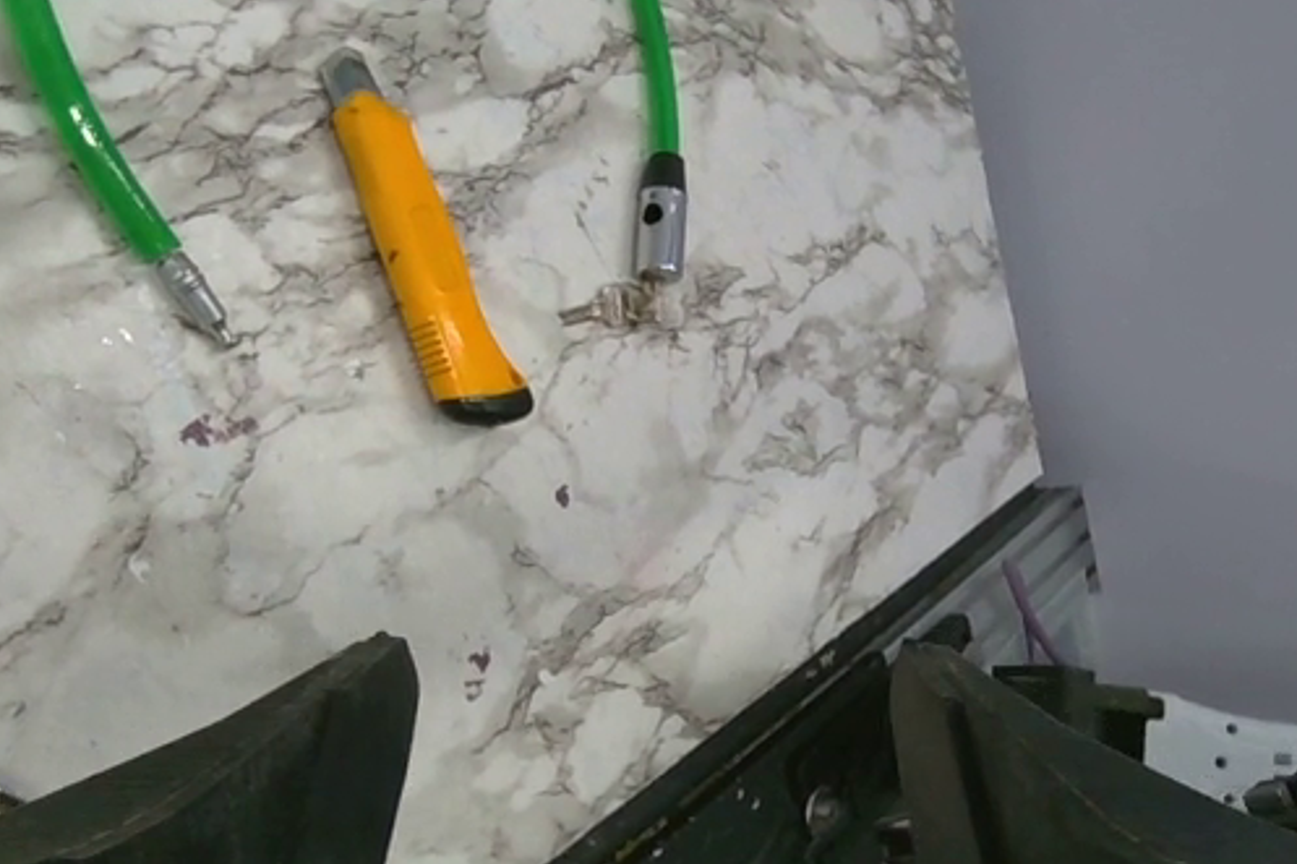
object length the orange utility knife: 14.2 centimetres
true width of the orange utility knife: 2.9 centimetres
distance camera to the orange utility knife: 38.0 centimetres
